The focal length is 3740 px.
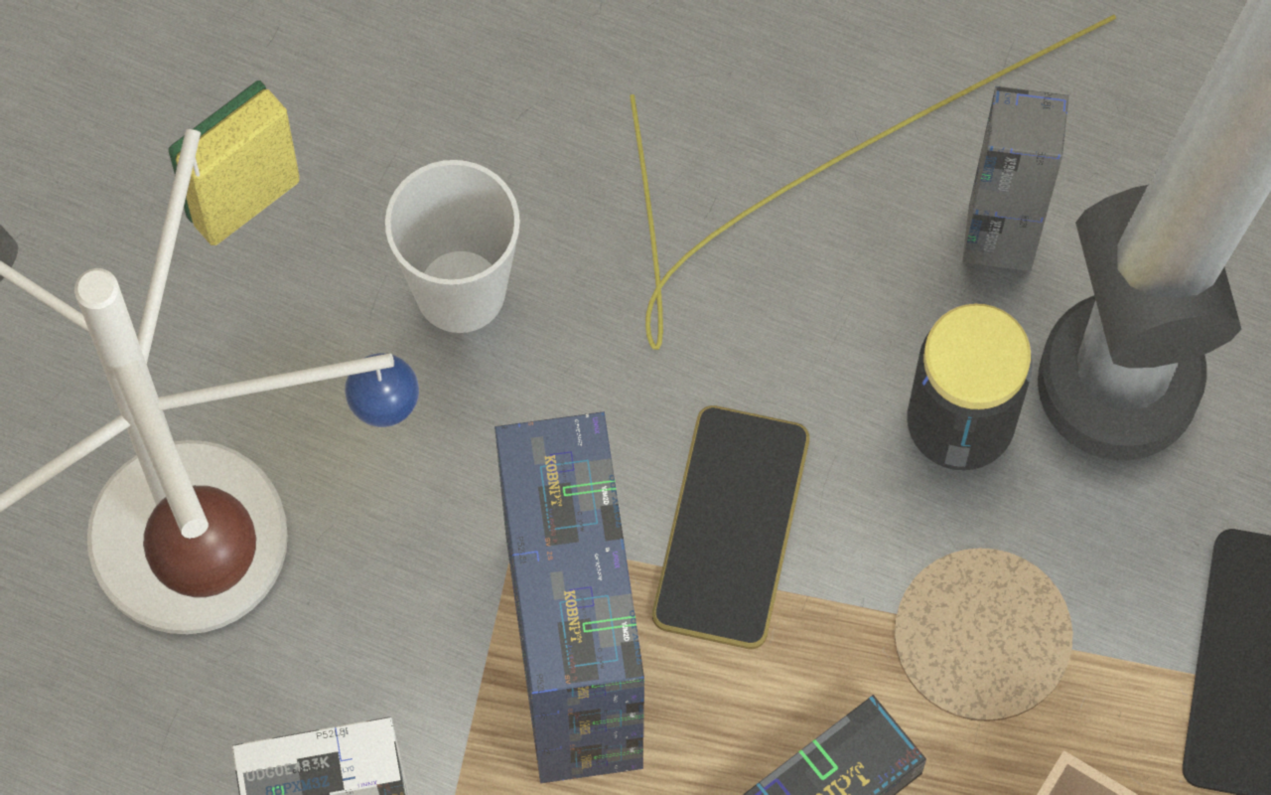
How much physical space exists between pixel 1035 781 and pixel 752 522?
8.84 inches

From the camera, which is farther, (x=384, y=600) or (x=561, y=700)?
(x=384, y=600)

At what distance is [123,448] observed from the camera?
2237mm

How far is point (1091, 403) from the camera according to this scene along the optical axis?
2.21m

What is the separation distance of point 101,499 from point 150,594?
0.07 meters

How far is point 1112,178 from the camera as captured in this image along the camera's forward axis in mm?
2297

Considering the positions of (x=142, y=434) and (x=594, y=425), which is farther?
(x=594, y=425)

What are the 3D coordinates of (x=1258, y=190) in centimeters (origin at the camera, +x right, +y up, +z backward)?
(31.7, 10.5, -190.7)

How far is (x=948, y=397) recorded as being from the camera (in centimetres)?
212.9

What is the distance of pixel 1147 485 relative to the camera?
2230mm

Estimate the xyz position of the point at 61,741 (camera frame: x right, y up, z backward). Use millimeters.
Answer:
(-334, -200, -2176)

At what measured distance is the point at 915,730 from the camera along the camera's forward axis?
85.74 inches

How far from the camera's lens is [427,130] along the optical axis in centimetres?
230.7

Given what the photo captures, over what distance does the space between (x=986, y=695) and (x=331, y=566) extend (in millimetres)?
393

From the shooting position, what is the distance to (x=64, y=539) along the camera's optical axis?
7.276ft

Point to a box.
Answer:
(572, 596)

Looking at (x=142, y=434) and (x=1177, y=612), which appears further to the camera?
(x=1177, y=612)

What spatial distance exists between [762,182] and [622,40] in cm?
12.9
